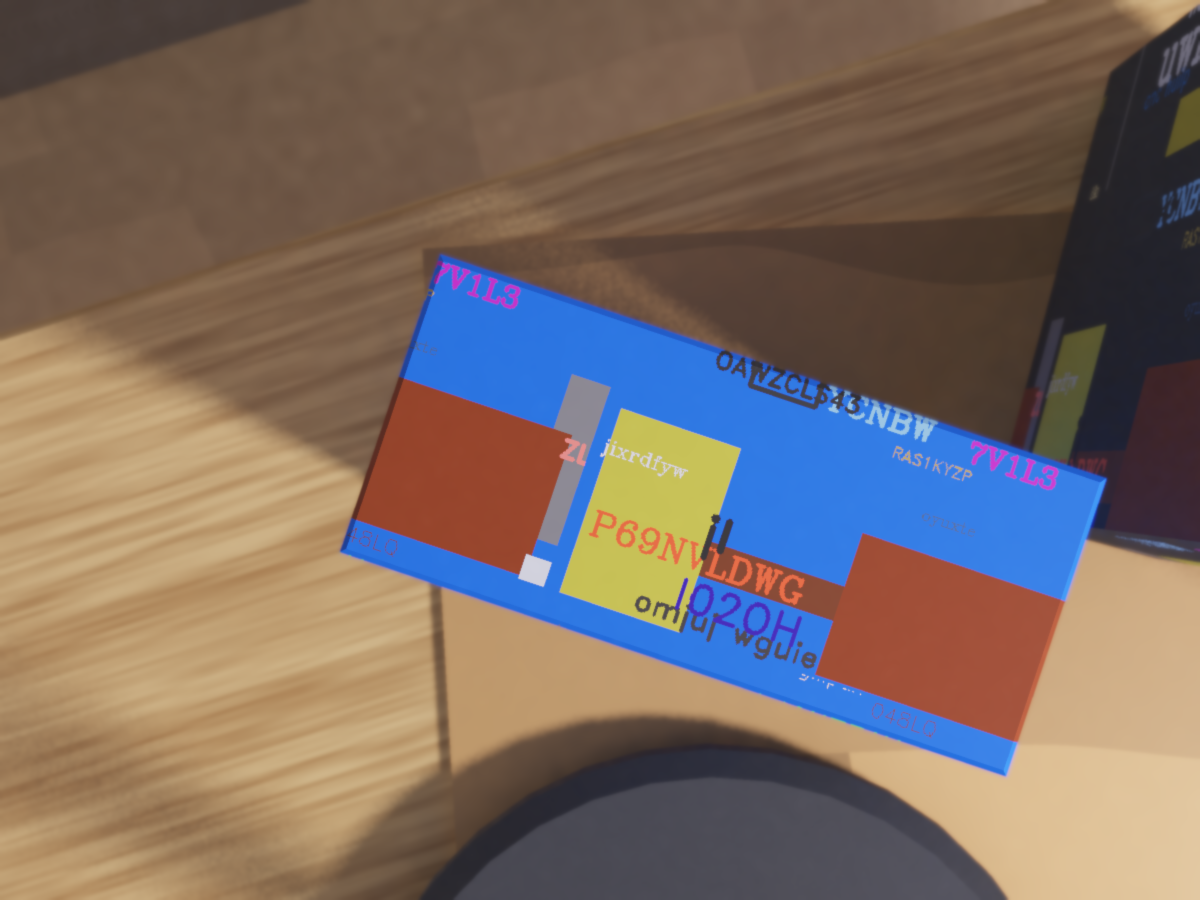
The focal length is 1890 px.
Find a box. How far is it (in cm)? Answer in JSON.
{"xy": [723, 515], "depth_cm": 24.1}
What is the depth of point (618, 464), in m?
0.241
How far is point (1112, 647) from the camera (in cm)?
40.3
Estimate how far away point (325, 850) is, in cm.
40.6
